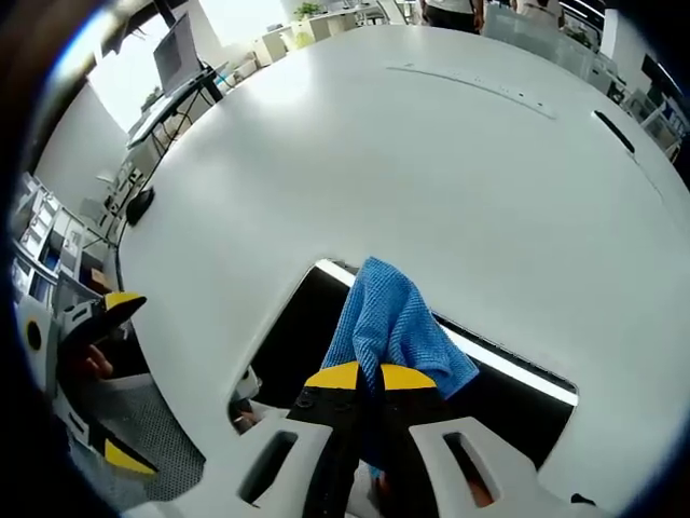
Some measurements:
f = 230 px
A straight line from the blue cloth near <389, 321> to the point at <530, 338> would be 10.5 cm long.
Of the point at <287, 80> and the blue cloth near <389, 321>, the camera is farther from the point at <287, 80>.
From where the picture was taken, the point at <419, 239> is about 16.2 cm away.
The z-distance from the camera to the point at <494, 266> is 14.3 cm.
Given the point at <432, 176> and the point at <235, 369>, the farther one from the lens is the point at <432, 176>.
